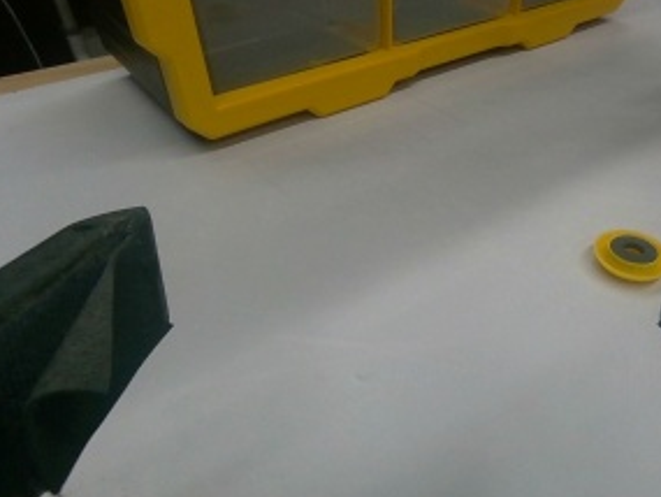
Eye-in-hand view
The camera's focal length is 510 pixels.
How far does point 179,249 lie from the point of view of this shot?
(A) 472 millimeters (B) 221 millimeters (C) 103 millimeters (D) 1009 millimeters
(B) 221 millimeters
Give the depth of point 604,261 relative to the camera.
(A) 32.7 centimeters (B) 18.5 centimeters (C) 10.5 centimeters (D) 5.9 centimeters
(B) 18.5 centimeters
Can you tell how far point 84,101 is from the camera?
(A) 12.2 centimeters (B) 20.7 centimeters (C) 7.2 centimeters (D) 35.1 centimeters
(D) 35.1 centimeters
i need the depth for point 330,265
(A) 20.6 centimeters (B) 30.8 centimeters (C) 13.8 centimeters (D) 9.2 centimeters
(A) 20.6 centimeters
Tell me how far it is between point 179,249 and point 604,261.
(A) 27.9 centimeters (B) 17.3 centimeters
(B) 17.3 centimeters
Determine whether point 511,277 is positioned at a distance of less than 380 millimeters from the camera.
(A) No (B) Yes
(B) Yes
